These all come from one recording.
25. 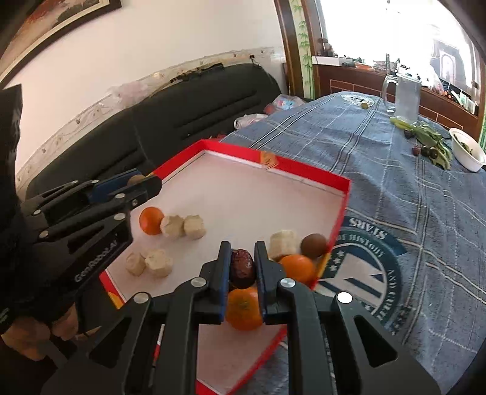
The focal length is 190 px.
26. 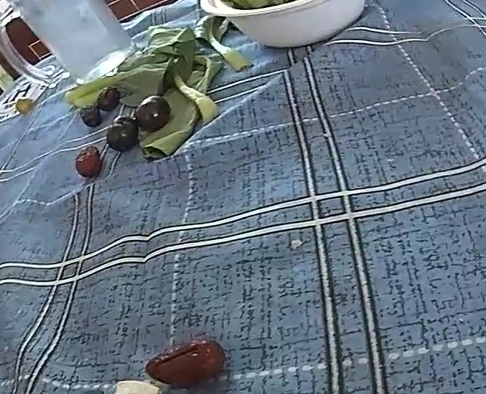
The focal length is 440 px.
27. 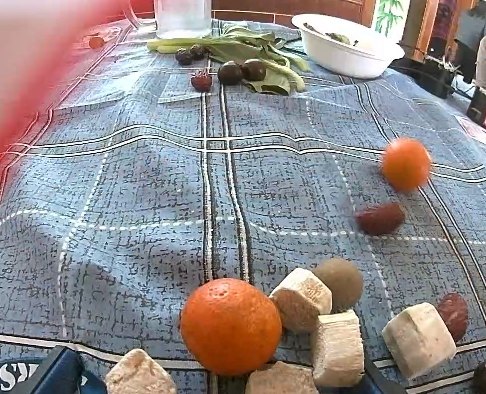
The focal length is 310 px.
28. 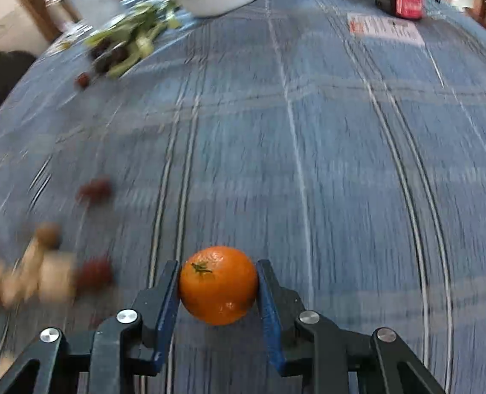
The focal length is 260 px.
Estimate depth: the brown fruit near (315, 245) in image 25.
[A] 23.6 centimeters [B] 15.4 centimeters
[B] 15.4 centimeters

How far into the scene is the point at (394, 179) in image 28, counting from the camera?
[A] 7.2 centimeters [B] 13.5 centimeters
[B] 13.5 centimeters

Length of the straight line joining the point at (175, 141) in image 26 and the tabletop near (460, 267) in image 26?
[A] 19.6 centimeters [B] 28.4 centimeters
[A] 19.6 centimeters

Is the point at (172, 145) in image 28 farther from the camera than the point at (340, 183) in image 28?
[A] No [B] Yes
[B] Yes

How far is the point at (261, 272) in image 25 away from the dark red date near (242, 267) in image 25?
1.6 centimeters

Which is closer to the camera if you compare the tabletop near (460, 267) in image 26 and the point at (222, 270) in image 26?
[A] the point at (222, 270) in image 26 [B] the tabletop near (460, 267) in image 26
[B] the tabletop near (460, 267) in image 26

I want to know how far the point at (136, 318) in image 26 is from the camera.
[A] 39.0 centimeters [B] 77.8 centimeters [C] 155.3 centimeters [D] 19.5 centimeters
[D] 19.5 centimeters

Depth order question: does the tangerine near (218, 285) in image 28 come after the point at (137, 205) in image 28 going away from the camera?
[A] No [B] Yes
[A] No

